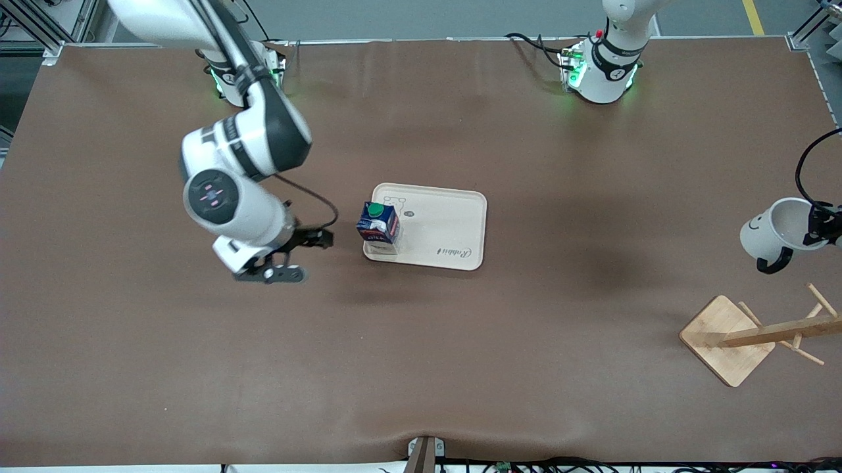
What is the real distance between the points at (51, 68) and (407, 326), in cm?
136.9
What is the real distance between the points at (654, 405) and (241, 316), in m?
0.993
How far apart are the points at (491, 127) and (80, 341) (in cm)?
119.0
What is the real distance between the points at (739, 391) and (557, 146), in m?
0.734
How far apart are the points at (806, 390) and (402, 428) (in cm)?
91.4
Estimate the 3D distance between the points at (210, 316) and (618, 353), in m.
0.989
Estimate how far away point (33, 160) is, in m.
1.235
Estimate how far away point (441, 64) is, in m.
1.316
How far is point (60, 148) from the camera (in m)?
1.237
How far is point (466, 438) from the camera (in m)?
0.946
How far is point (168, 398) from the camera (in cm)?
100.5
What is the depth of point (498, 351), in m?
1.024
